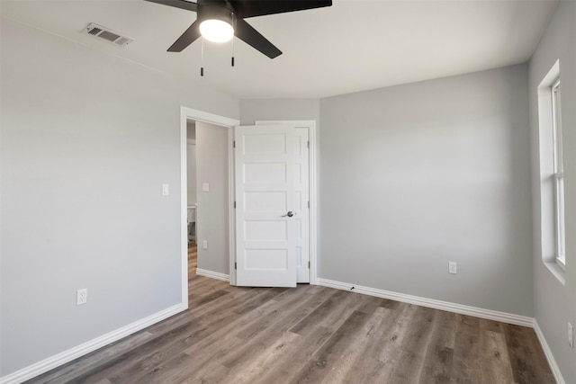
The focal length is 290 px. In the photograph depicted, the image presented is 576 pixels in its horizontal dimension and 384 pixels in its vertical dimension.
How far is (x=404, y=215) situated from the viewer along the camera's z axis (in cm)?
320

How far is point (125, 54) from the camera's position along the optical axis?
2.44 metres

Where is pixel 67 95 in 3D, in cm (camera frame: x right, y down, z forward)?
(-166, -73, 217)

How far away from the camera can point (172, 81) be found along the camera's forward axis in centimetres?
290

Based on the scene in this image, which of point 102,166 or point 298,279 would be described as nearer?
point 102,166

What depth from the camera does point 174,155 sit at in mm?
2920

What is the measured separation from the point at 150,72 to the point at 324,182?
7.40 feet

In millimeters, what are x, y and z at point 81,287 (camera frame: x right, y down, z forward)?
(-1607, 742, 2240)

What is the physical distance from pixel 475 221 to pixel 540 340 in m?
1.06

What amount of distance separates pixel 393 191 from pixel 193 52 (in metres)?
2.44

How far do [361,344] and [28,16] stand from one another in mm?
3341

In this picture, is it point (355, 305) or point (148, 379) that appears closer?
point (148, 379)

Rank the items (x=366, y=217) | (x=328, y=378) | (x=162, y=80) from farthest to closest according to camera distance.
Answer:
1. (x=366, y=217)
2. (x=162, y=80)
3. (x=328, y=378)

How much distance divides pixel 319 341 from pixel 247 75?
256cm

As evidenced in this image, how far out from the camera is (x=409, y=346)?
7.55 ft

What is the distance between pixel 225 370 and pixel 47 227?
1.63 m

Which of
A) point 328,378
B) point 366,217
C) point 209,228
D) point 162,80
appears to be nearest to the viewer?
point 328,378

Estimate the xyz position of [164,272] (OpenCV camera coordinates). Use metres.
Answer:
(-1.23, 0.80, 2.86)

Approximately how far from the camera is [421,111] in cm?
309

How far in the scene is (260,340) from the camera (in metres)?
2.41

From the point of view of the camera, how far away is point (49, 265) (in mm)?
2072

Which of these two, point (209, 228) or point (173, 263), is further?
point (209, 228)

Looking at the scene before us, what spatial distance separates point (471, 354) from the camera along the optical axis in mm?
2186
